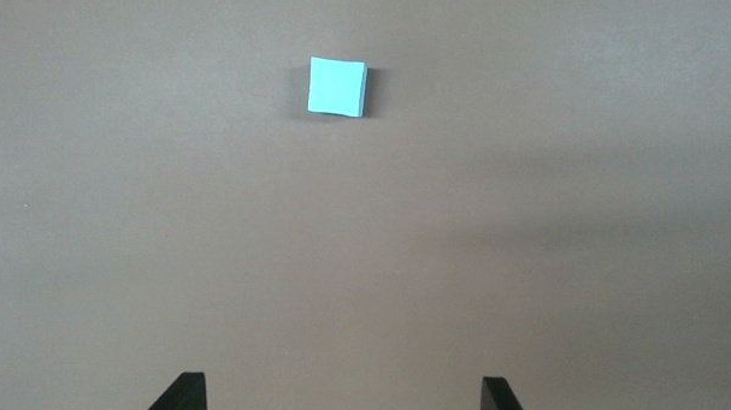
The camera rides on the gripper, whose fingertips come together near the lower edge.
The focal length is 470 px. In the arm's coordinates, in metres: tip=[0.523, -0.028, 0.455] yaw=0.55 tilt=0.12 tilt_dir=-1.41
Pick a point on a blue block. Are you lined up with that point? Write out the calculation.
Blue block: pixel (336, 85)
Spot straight below the gripper: (381, 206)
Offset right in the picture ≈ -0.048 m
Offset up in the picture ≈ 0.149 m
Picture right, in the arm's axes = (cos(yaw), sin(yaw)) = (cos(0.55), sin(0.55)) = (0.853, 0.523)
Picture up, in the arm's axes = (-sin(yaw), cos(yaw)) = (-0.523, 0.853)
Move = offset right × picture right + offset up × picture up = -0.048 × (0.853, 0.523) + 0.149 × (-0.523, 0.853) = (-0.119, 0.102) m
Goal = tip + move = (0.523, -0.028) + (-0.119, 0.102) = (0.404, 0.074) m
Length of the move = √((-0.119)² + 0.102²) = 0.157 m
Lined up (within 0.02 m)? 0.157 ≥ 0.02, so no
